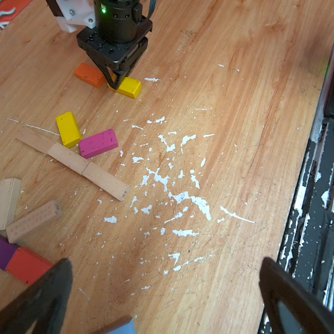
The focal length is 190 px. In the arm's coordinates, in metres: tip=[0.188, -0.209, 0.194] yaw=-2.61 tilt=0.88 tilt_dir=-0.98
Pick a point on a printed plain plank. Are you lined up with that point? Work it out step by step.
Printed plain plank: at (33, 221)
Going straight down, the gripper lands at: (175, 254)
Error right in the image ≈ -0.209 m
Error up in the image ≈ 0.043 m
Image right, in the arm's axes = (cos(yaw), sin(yaw)) = (cos(-2.61), sin(-2.61)) = (-0.862, -0.507)
Image up, in the arm's axes = (-sin(yaw), cos(yaw)) = (0.507, -0.862)
Move = error right * image right + error up * image up = -0.209 * (-0.862, -0.507) + 0.043 * (0.507, -0.862) = (0.202, 0.069) m
Target = tip + move = (0.188, -0.209) + (0.202, 0.069) = (0.390, -0.140) m
Distance to move = sqrt(0.202^2 + 0.069^2) = 0.213 m
Lined up (within 0.02 m)? 0.213 >= 0.02, so no
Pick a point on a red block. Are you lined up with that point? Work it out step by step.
Red block: at (28, 264)
Going straight down, the gripper lands at: (175, 254)
Error right in the image ≈ -0.202 m
Error up in the image ≈ -0.010 m
Image right, in the arm's axes = (cos(yaw), sin(yaw)) = (cos(-2.61), sin(-2.61)) = (-0.862, -0.507)
Image up, in the arm's axes = (-sin(yaw), cos(yaw)) = (0.507, -0.862)
Move = error right * image right + error up * image up = -0.202 * (-0.862, -0.507) + (-0.010) * (0.507, -0.862) = (0.169, 0.111) m
Target = tip + move = (0.188, -0.209) + (0.169, 0.111) = (0.357, -0.098) m
Distance to move = sqrt(0.169^2 + 0.111^2) = 0.202 m
Lined up (within 0.02 m)? 0.202 >= 0.02, so no
